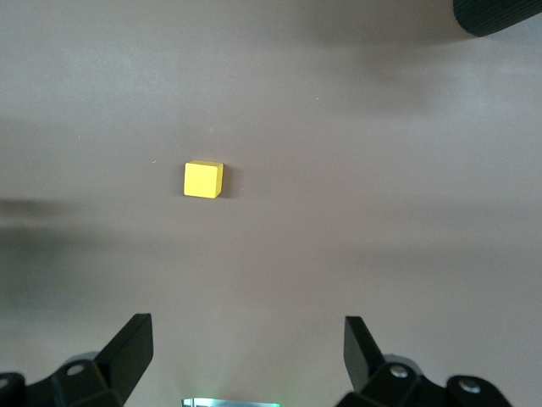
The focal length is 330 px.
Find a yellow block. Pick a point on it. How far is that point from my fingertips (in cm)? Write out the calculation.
Where the fingertips would meet: at (251, 324), depth ≈ 16.4 cm
Yellow block: at (203, 179), depth ≈ 49.5 cm
Forward = object depth - fingertip depth = 49.5 - 16.4 = 33.1 cm
Right of the fingertips ≈ -9.4 cm
Down from the fingertips ≈ -9.8 cm
Distance = sqrt(forward^2 + right^2 + down^2) = sqrt(33.1^2 + (-9.4)^2 + (-9.8)^2) = 35.8 cm
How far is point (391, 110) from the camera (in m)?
0.503
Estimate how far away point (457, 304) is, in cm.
57.4
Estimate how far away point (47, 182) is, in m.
0.562
